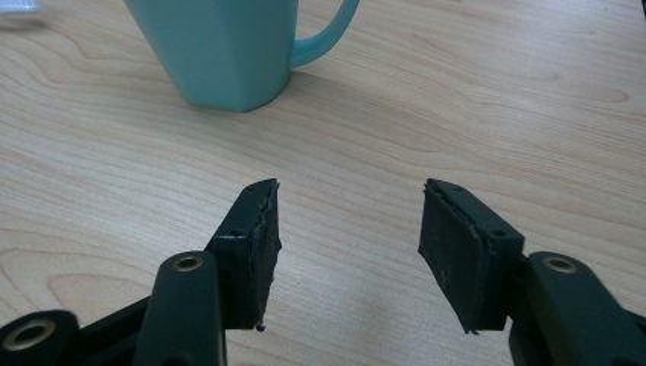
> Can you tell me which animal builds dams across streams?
The beaver.
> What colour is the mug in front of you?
The mug is a teal or blue-green colour.
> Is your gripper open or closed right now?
My gripper is open, with a clear gap between its two fingers.
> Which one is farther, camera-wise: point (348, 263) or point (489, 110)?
point (489, 110)
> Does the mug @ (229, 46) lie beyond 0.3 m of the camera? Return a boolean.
false
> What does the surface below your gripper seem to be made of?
It seems to be made of wood or a wood-grain laminate.
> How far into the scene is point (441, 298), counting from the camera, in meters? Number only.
0.141
